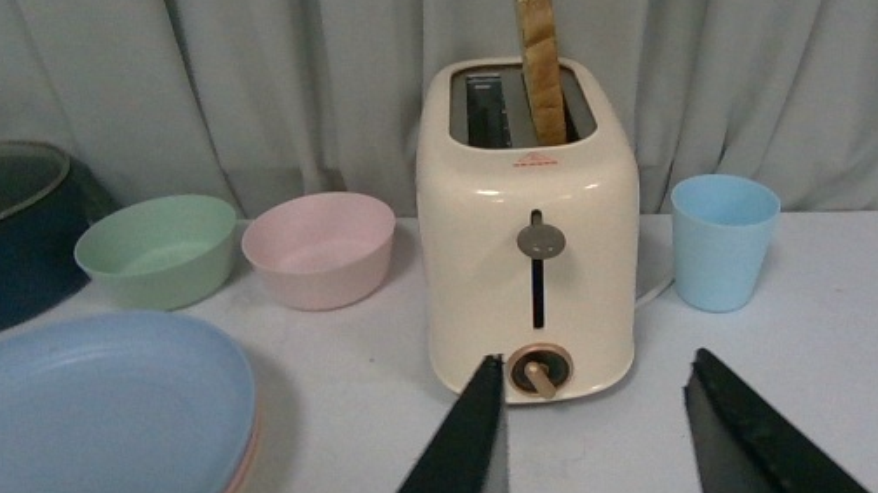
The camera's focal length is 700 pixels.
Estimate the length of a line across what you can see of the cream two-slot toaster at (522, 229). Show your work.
True span ≈ 12.2 cm
Opposite edges: (420, 229), (636, 229)
Span in pixels = 636 - 420 = 216 px
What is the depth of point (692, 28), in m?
0.543
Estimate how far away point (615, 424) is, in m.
0.428
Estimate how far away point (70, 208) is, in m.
0.550
